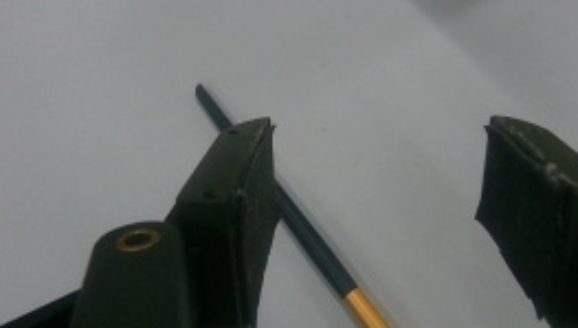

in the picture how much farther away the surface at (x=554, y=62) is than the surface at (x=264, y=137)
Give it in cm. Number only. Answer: 9
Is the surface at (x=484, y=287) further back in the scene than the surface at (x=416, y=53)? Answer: No.
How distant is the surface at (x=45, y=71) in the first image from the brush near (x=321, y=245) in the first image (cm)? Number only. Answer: 15
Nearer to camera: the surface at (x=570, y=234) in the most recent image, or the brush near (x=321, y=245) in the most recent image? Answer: surface at (x=570, y=234) in the most recent image
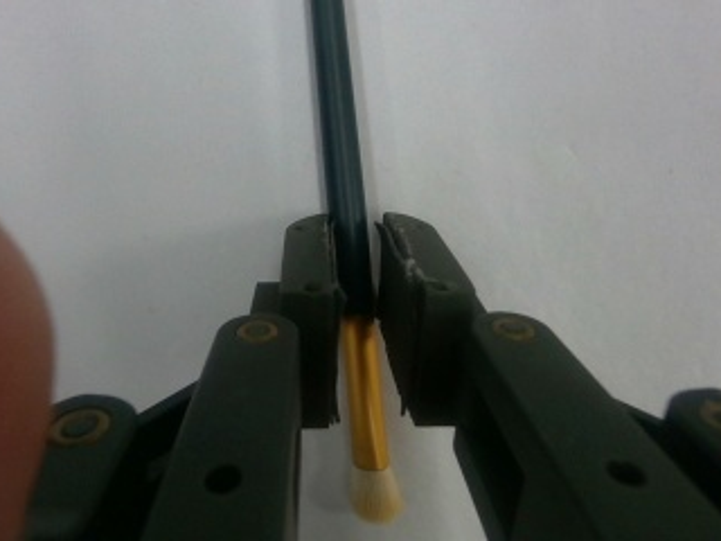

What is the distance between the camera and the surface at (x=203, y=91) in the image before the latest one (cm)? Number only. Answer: 21
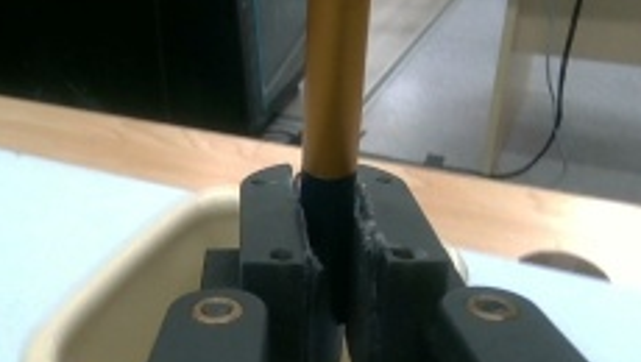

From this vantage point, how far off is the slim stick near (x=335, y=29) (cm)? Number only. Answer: 9
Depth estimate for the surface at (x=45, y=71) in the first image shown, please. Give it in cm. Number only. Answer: 23
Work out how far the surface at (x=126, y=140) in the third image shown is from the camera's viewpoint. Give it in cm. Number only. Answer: 47
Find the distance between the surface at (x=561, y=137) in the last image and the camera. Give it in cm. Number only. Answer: 183
